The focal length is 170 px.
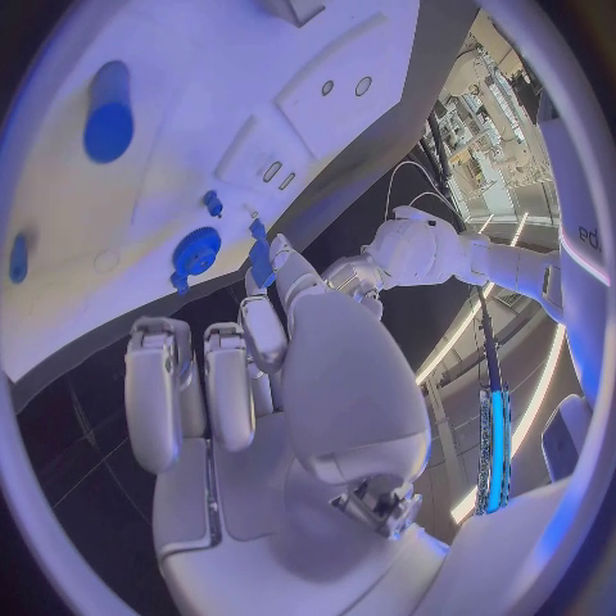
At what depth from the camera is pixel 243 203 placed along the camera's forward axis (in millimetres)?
183

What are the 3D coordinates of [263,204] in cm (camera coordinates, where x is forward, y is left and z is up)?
(21.8, 5.3, 11.2)

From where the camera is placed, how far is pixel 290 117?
4.35 inches

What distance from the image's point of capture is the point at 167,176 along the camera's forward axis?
3.30 inches

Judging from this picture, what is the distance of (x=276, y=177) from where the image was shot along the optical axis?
0.174m

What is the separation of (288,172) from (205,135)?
0.369ft

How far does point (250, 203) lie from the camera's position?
194 millimetres

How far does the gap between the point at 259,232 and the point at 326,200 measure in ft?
0.754

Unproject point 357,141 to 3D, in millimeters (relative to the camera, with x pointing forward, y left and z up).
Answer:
(219, -87, 210)

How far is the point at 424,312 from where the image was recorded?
1071 mm

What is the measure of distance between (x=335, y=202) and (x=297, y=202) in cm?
21.0

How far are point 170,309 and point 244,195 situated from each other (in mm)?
211

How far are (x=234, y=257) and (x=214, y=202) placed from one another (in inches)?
6.48

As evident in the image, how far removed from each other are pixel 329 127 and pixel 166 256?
0.208 metres

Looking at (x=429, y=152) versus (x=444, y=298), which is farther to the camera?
(x=444, y=298)

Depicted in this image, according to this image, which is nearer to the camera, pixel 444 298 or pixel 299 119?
pixel 299 119

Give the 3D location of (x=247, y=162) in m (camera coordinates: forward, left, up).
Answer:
(0.126, 0.048, 0.101)

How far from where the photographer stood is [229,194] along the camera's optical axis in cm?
15.3

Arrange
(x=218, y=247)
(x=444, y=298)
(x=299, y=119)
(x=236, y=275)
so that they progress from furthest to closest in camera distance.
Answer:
(x=444, y=298)
(x=236, y=275)
(x=218, y=247)
(x=299, y=119)

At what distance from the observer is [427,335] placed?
111.0cm

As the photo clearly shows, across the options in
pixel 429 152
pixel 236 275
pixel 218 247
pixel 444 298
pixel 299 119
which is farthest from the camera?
pixel 444 298

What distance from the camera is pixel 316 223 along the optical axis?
20.35 inches
